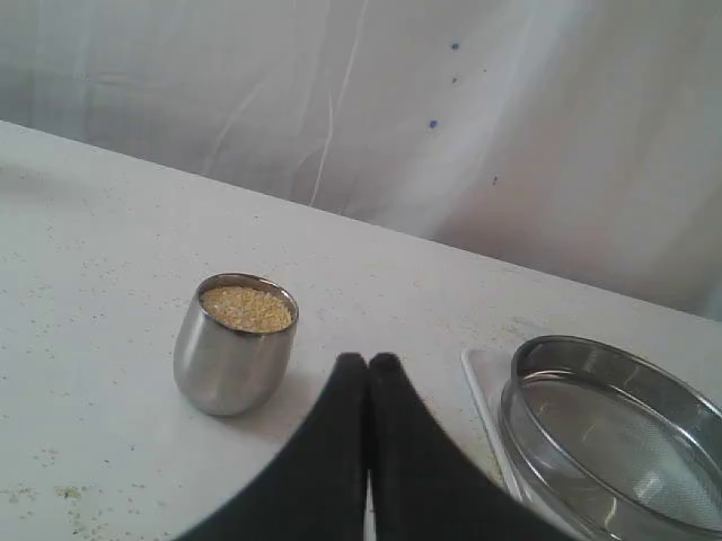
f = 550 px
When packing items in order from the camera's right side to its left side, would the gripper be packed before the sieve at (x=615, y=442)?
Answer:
no
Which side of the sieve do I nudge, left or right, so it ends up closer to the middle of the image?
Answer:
right
